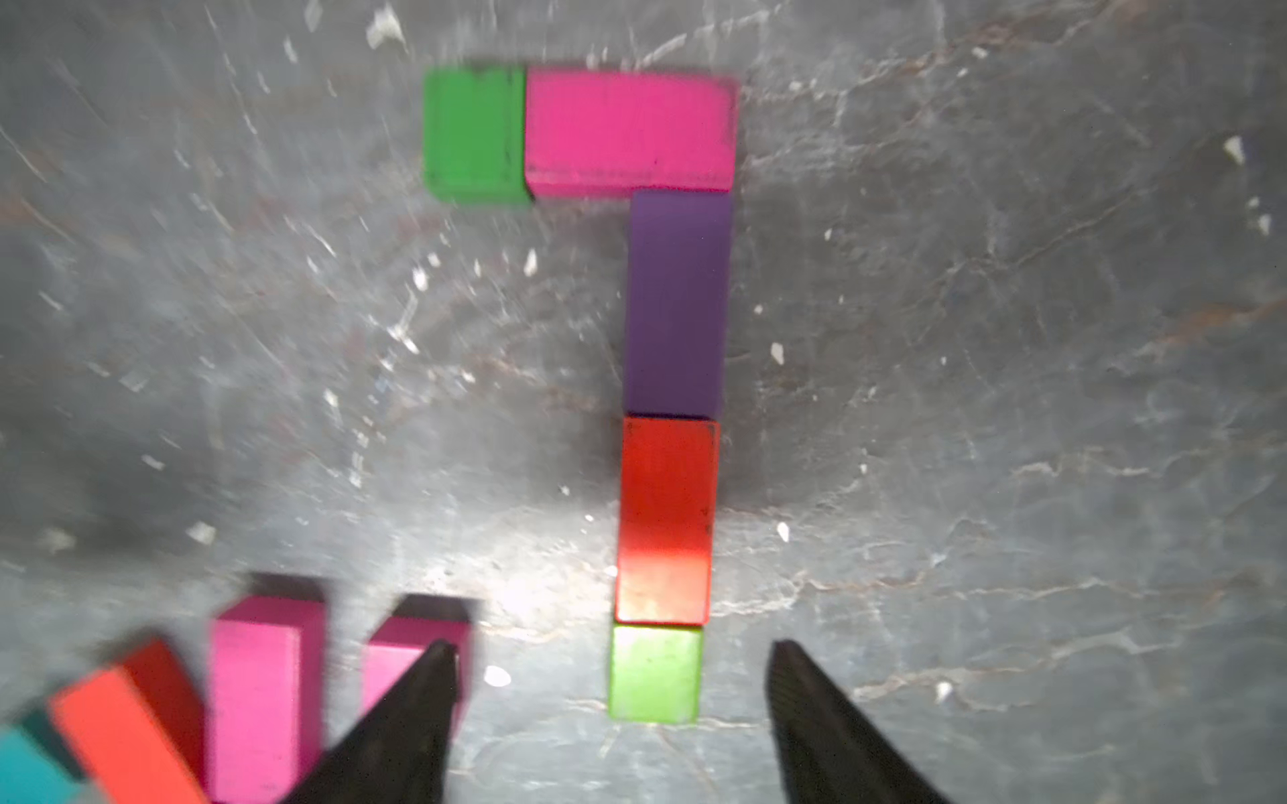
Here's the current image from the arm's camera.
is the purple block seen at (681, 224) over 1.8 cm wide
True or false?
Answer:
true
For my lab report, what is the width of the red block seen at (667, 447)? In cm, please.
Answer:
2.8 cm
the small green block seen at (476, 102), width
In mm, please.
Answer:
28 mm
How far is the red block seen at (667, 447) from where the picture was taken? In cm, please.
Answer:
13.7 cm
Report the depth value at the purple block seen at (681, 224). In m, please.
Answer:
0.131 m
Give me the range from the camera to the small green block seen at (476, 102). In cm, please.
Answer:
12.8 cm
